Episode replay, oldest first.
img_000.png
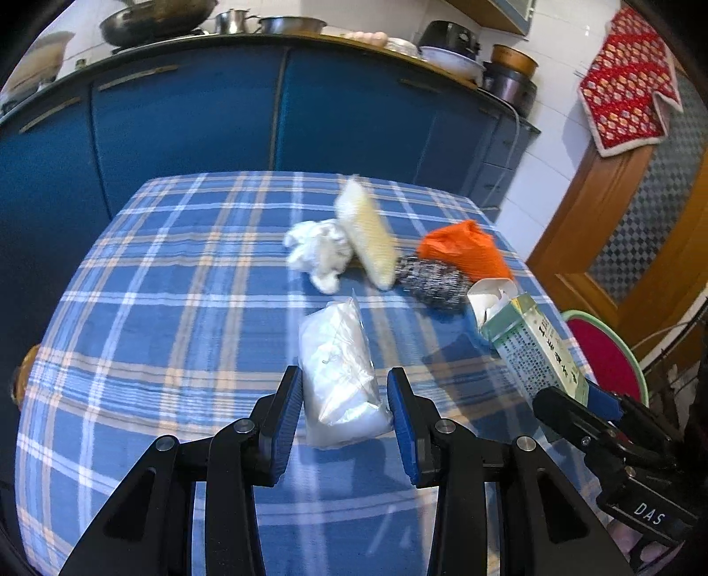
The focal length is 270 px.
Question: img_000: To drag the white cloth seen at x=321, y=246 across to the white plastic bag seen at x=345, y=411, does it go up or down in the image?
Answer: down

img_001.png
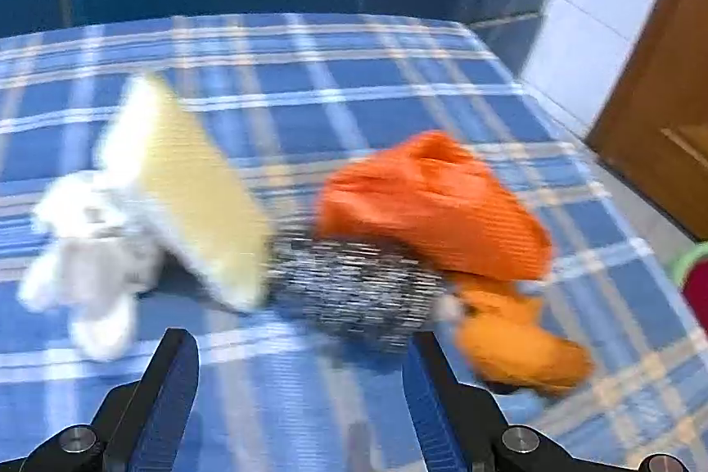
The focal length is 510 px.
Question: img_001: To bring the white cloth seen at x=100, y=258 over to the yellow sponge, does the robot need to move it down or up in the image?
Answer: up

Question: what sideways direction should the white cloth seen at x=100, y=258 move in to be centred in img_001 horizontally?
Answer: right

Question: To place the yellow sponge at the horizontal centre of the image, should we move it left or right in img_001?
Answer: right

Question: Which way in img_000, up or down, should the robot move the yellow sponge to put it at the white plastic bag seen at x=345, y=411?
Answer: down

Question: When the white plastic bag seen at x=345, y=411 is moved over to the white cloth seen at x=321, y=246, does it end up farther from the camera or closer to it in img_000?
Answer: farther

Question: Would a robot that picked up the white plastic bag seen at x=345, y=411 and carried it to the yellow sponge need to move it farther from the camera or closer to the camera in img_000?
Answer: farther

